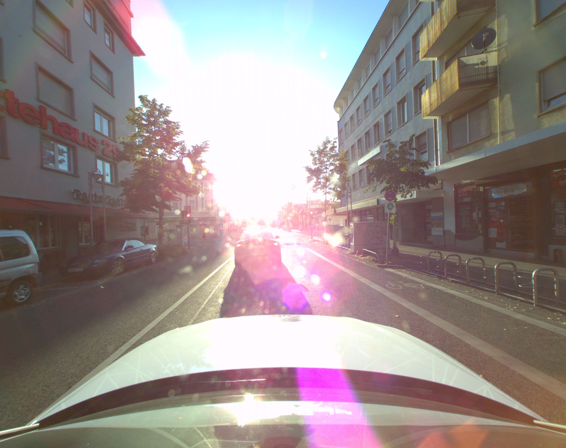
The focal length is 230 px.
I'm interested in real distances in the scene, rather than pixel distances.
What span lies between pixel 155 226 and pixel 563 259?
46405mm

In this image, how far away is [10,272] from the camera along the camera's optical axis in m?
5.04

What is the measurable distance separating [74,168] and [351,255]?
15.5 meters

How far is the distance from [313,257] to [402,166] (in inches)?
218

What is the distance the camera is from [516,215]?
1053 centimetres

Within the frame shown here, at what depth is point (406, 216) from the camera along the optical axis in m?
16.6

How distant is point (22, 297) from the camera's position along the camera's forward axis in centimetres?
532

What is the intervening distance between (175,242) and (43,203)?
284 inches

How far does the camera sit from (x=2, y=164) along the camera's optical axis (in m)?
8.91

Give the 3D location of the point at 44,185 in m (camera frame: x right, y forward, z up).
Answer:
(-11.15, 10.59, 1.77)

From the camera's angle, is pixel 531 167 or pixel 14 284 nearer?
pixel 14 284

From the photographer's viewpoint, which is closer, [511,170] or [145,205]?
[511,170]

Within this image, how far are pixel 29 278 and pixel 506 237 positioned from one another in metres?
15.8

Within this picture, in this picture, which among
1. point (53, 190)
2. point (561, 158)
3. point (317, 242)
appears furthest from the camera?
point (317, 242)

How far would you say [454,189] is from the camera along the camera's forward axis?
39.2 ft

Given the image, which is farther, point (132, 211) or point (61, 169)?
point (132, 211)

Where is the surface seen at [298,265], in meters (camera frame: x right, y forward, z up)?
(0.61, 9.05, -1.59)

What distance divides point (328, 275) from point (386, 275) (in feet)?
5.81

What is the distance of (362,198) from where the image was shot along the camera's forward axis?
2252cm

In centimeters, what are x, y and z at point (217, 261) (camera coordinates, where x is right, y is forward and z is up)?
(-305, 1063, -174)

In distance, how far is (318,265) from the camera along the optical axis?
350 inches

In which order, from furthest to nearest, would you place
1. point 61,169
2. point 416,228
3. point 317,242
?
point 317,242, point 416,228, point 61,169

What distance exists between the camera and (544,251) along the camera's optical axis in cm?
818
